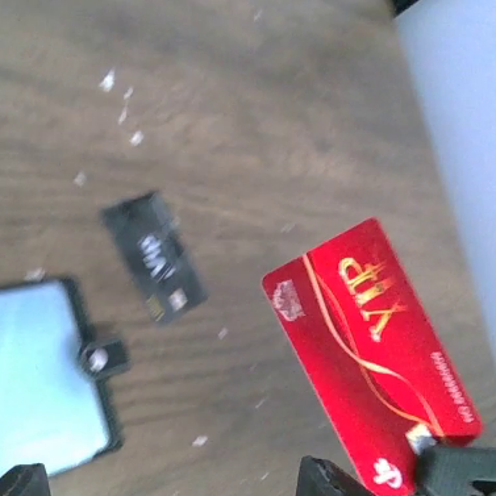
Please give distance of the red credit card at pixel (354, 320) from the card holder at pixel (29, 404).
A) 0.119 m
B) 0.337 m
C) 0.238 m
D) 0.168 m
D) 0.168 m
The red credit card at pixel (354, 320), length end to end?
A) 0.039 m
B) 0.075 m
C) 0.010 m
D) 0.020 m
B) 0.075 m
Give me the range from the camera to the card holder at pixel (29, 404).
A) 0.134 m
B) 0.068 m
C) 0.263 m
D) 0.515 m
C) 0.263 m
